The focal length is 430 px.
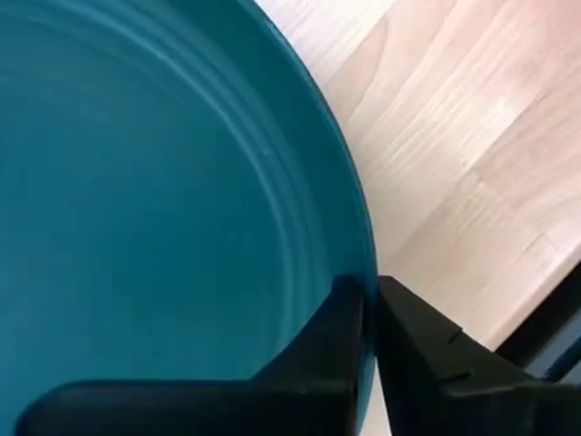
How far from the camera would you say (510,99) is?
0.385 ft

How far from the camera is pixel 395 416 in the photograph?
0.262ft

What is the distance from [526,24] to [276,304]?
0.106m

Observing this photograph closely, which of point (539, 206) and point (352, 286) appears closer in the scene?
point (352, 286)

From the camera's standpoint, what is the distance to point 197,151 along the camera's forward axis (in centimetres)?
11.7

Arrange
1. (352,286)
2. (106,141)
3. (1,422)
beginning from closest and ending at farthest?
(352,286) < (106,141) < (1,422)

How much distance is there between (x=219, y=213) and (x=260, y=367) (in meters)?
0.048

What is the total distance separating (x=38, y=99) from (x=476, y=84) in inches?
4.66

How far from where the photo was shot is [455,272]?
0.128 meters

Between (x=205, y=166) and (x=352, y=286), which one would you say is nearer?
(x=352, y=286)

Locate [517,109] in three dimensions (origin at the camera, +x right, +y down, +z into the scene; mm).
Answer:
(66, -31, 118)

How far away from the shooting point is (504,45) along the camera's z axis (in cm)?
11.4

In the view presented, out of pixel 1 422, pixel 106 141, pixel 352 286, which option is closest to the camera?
pixel 352 286

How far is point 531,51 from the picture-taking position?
0.374 feet

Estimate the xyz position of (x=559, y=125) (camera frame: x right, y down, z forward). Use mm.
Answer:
(79, -27, 118)

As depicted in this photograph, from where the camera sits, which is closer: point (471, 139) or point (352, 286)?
point (352, 286)

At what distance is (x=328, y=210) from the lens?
0.118 m

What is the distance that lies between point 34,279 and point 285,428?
11.8 cm

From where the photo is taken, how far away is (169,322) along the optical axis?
5.06 inches

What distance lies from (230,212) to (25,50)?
0.065m

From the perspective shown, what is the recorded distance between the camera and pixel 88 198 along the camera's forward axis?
0.121 meters

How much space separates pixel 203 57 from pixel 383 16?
4.9 centimetres

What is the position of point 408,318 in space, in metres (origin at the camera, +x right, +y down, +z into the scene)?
(0.022, 0.019, 0.078)
